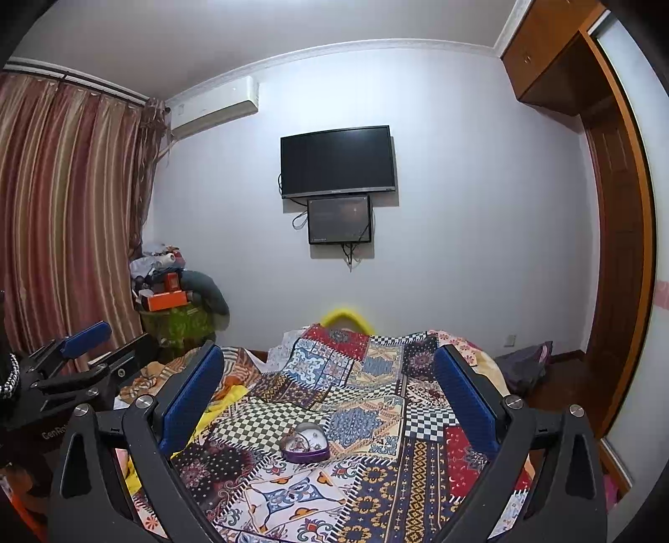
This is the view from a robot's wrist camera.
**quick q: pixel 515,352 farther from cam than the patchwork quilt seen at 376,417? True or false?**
true

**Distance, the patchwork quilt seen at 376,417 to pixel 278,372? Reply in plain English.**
Straight-line distance, the patchwork quilt seen at 376,417 to pixel 278,372: 393 millimeters.

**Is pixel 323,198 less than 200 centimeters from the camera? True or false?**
true

